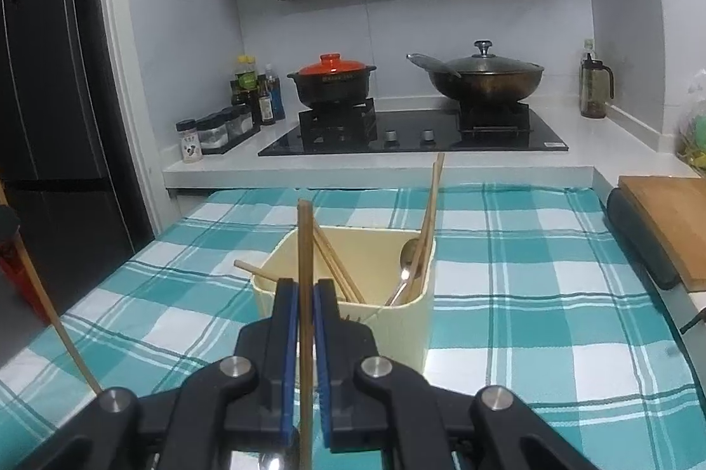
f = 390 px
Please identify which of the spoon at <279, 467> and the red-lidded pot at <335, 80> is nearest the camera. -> the spoon
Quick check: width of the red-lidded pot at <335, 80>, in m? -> ~0.200 m
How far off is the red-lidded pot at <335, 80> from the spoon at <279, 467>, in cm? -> ~89.3 cm
